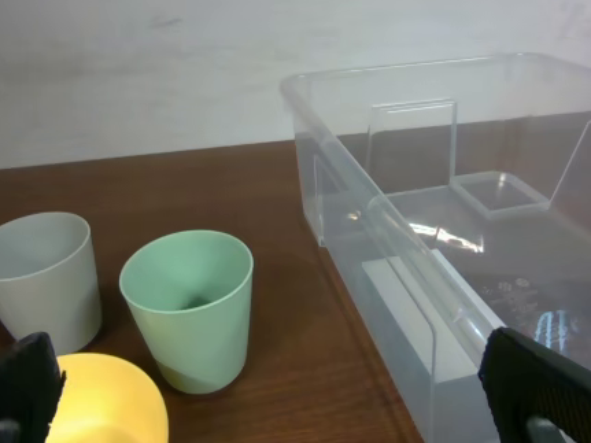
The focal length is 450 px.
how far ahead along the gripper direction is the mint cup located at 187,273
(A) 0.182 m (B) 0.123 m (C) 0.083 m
(A) 0.182 m
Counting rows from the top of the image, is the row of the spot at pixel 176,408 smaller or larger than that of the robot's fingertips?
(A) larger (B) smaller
(A) larger
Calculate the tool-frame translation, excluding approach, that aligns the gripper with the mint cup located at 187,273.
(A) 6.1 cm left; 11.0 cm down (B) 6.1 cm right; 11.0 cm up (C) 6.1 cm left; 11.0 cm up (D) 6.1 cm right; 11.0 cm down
(A) 6.1 cm left; 11.0 cm down
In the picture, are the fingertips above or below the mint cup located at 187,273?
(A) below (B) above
(A) below
